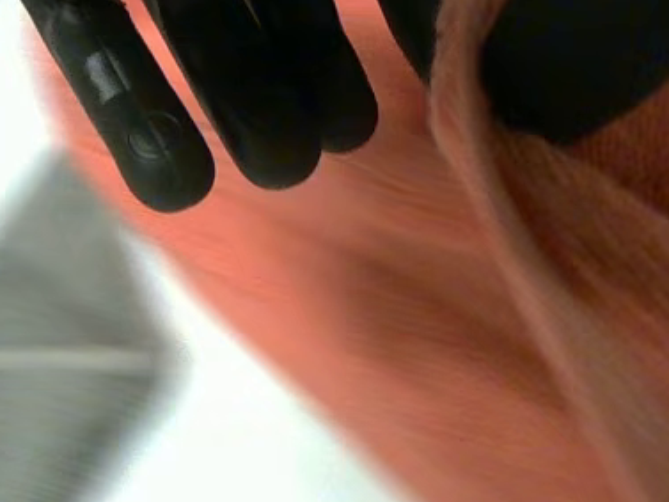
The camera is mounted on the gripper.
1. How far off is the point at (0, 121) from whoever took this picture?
19.5 inches
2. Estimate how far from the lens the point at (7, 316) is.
13.0 inches
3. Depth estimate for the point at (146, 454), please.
10.1 inches
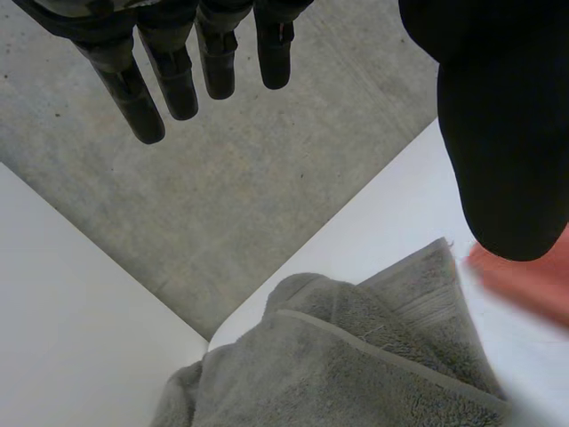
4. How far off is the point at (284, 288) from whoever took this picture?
20.6 inches
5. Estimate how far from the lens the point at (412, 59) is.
25.7 inches
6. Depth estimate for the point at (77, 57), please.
22.8 inches
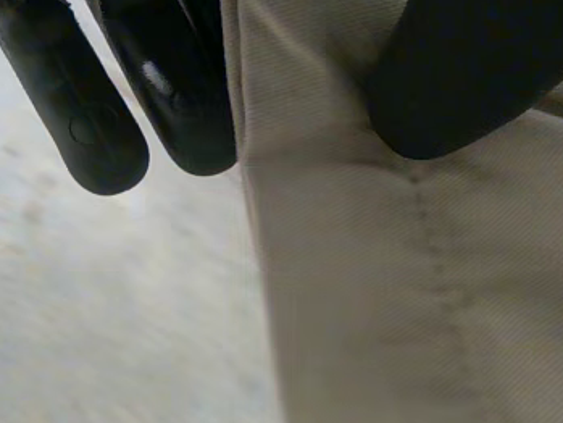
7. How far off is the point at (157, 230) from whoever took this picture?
24.6 inches
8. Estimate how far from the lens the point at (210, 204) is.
24.9 inches
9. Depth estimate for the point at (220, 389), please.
21.6 inches
